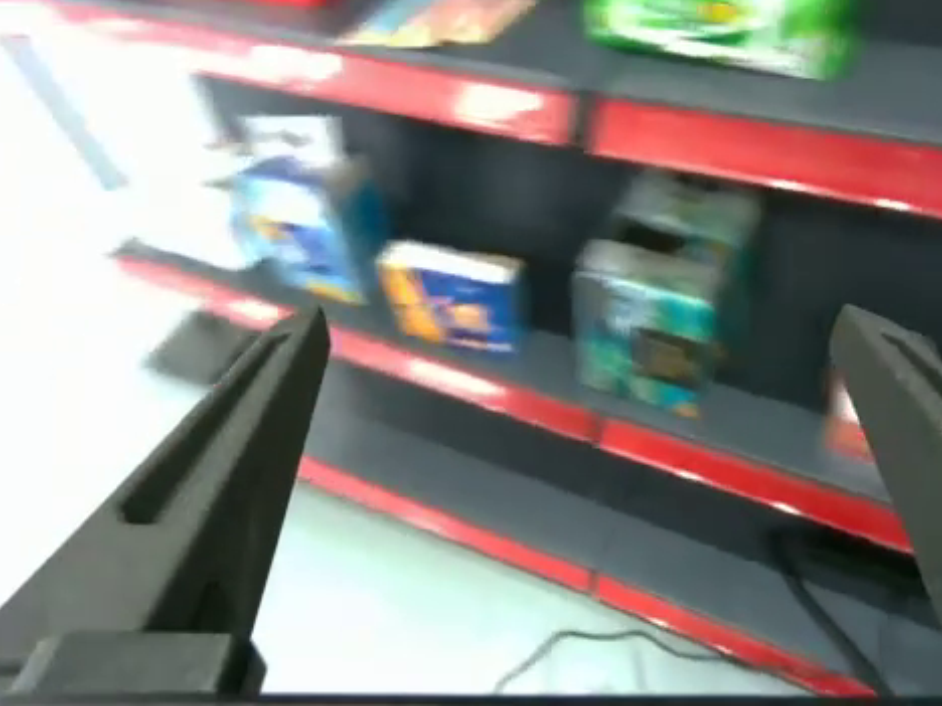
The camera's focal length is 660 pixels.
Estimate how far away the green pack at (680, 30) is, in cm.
48.6
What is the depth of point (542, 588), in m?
1.101
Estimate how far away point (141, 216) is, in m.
0.975
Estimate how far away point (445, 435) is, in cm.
118.5
